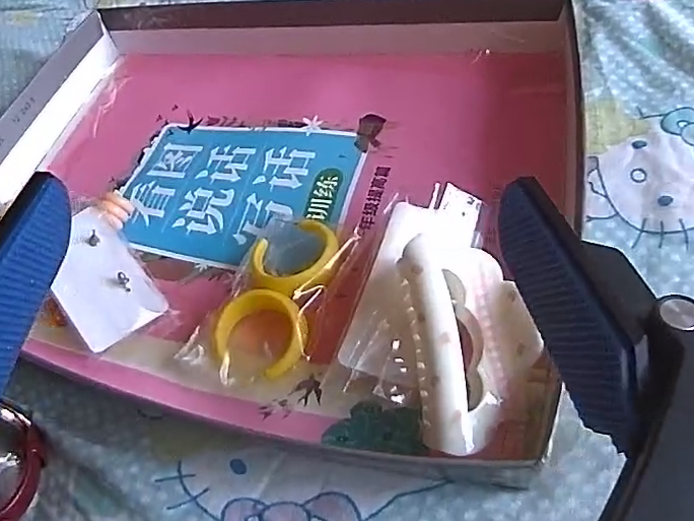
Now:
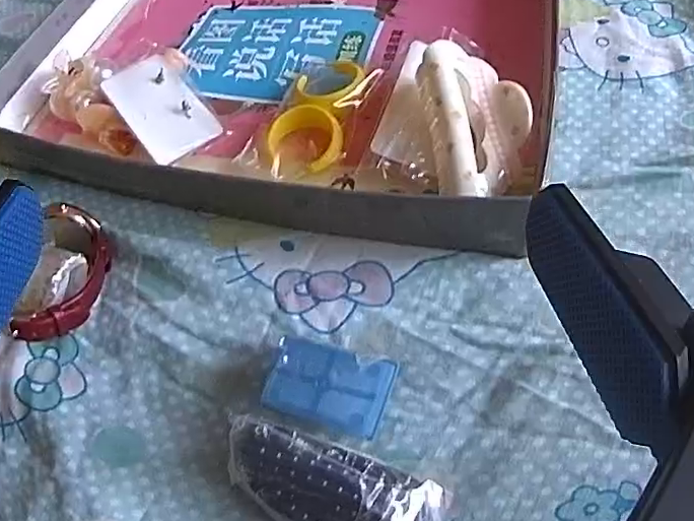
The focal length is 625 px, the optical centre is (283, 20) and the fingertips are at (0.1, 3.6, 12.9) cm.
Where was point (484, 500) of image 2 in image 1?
out of view
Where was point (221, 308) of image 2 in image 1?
out of view
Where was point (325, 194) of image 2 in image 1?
[282, 413]
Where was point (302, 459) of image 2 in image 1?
out of view
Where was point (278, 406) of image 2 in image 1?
out of view
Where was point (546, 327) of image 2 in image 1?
out of view
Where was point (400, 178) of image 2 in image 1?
[375, 400]
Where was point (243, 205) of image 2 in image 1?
[183, 421]
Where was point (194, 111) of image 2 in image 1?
[133, 283]
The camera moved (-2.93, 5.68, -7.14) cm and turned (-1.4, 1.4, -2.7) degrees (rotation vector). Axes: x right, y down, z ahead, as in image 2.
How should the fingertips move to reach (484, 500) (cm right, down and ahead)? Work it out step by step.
Same point in image 1: out of view, so can't triangulate
Depth ≈ 15.6 cm
Right of the camera ≈ 6.8 cm
Down from the camera ≈ 16.1 cm
From the fingertips = (right, down, depth) − fingertips = (6.8, 16.1, 15.6) − (0.1, 3.6, 12.9) = (6.7, 12.5, 2.7) cm
Between the fingers? no
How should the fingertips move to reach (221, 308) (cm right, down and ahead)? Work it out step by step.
Same point in image 1: out of view, so can't triangulate
Depth ≈ 23.6 cm
Right of the camera ≈ -2.5 cm
Down from the camera ≈ 11.8 cm
From the fingertips = (right, down, depth) − fingertips = (-2.5, 11.8, 23.6) − (0.1, 3.6, 12.9) = (-2.6, 8.2, 10.7) cm
Between the fingers? no
